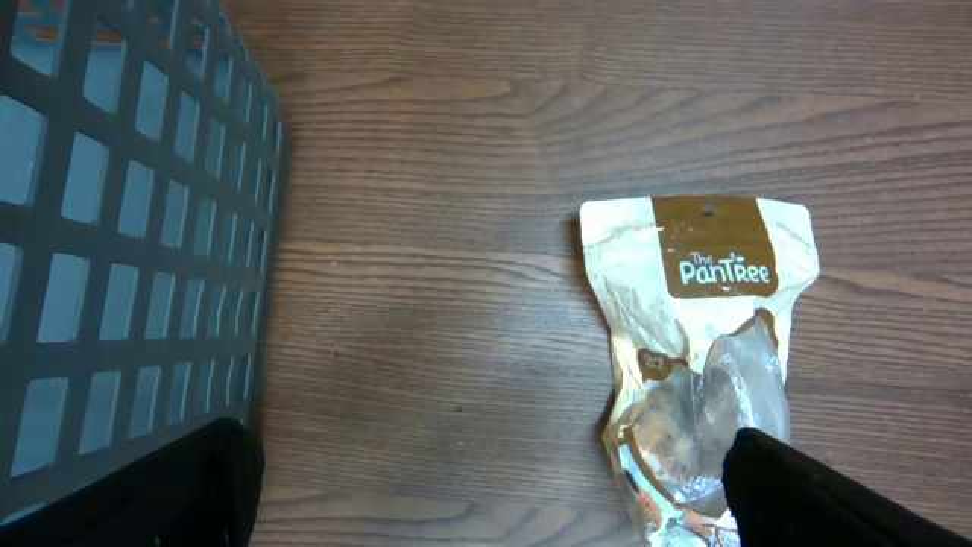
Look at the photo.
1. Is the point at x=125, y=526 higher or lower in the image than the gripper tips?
lower
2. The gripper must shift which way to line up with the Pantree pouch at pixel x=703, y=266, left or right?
right
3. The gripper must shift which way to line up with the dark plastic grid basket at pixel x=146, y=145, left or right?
left
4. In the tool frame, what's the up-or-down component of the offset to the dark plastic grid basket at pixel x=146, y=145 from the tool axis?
up: 3.7 cm
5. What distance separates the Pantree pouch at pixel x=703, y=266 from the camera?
around 28.0 cm
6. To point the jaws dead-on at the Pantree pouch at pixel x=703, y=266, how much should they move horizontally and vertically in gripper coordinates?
right: 12.3 cm / down: 4.7 cm
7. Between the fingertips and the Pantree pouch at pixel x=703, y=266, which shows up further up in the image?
the Pantree pouch at pixel x=703, y=266
